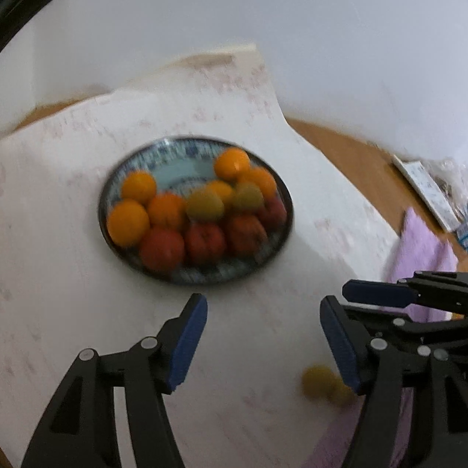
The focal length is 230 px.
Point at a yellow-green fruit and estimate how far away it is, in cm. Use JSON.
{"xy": [204, 205], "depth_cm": 15.2}
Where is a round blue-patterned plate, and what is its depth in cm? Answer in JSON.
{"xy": [180, 163], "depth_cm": 22.1}
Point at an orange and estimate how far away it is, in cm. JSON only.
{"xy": [128, 223], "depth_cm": 13.2}
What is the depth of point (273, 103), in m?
0.349
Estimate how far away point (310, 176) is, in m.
0.290
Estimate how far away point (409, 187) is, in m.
0.405
